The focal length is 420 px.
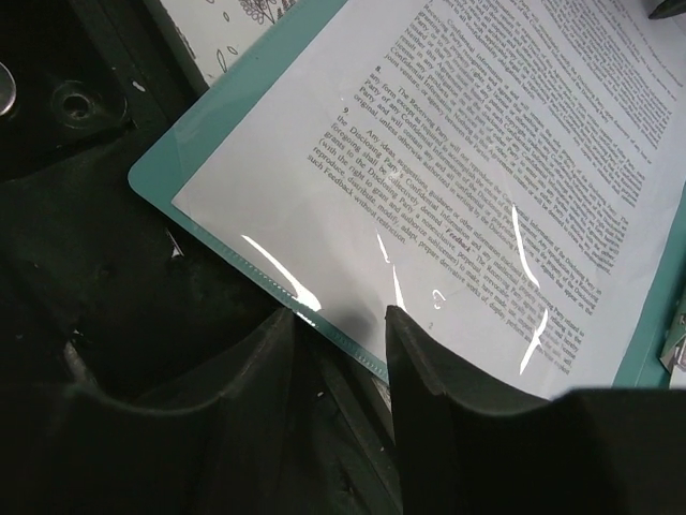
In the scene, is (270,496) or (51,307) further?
(51,307)

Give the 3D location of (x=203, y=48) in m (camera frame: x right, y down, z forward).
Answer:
(-0.049, -0.075, 0.146)

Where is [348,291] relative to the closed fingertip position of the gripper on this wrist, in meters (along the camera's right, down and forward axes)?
(0.003, -0.008, 0.013)

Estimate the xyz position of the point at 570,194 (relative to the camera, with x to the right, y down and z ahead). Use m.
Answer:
(0.119, -0.035, 0.219)

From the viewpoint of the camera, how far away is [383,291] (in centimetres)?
16.8

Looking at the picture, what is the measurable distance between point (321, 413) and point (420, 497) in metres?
0.078

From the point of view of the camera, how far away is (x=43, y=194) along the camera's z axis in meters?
0.125

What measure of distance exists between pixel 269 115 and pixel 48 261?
0.086 metres

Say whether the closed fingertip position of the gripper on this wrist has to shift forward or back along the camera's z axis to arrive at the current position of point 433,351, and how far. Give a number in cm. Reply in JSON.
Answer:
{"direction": "back", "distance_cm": 4.9}

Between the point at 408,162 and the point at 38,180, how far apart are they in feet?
0.432

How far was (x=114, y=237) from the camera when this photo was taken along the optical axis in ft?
0.434

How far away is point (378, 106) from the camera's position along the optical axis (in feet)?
0.572

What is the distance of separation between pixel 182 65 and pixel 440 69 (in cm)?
11.1

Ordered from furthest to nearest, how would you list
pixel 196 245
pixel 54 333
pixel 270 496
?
1. pixel 196 245
2. pixel 54 333
3. pixel 270 496

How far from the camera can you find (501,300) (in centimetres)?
19.3

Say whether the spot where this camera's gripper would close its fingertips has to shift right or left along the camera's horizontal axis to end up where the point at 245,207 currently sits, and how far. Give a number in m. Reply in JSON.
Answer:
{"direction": "left", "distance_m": 0.033}

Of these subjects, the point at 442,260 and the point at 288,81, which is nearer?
the point at 288,81

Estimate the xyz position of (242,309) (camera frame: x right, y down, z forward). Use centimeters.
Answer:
(-3.5, 1.6, 14.7)

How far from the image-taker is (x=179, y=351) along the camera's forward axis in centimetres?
13.7

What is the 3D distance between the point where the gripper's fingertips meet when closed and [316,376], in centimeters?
2.5

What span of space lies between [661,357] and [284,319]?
0.231m

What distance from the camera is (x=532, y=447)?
0.134ft

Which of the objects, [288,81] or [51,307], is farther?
[288,81]

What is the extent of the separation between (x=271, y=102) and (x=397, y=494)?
0.158 metres

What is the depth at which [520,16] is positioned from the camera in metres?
0.215

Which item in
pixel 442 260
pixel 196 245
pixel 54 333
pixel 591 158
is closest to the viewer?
pixel 54 333

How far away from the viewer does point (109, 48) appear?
134mm
